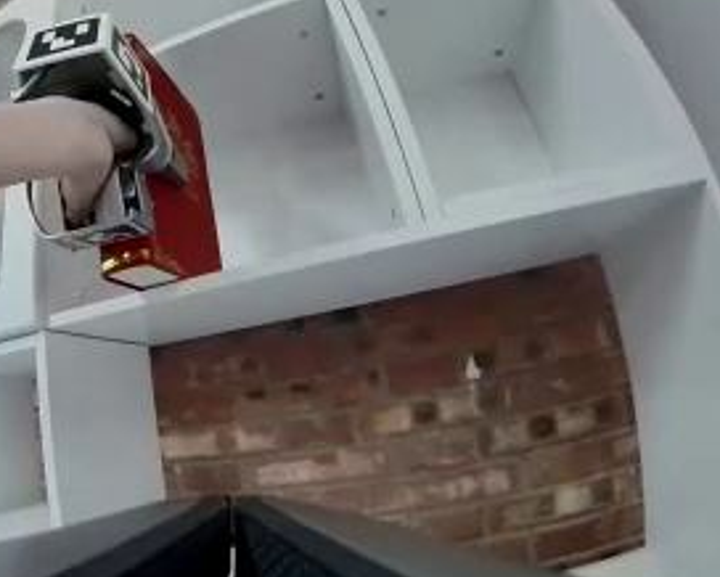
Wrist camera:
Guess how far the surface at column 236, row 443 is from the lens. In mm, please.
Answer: 590 mm
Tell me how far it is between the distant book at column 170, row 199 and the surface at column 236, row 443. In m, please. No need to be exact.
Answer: 0.42 m
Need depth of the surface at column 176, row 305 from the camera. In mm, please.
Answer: 376 mm
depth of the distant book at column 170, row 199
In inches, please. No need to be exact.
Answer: 13 in
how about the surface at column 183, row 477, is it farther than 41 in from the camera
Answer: No
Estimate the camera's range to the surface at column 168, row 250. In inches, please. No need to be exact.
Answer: 12 in
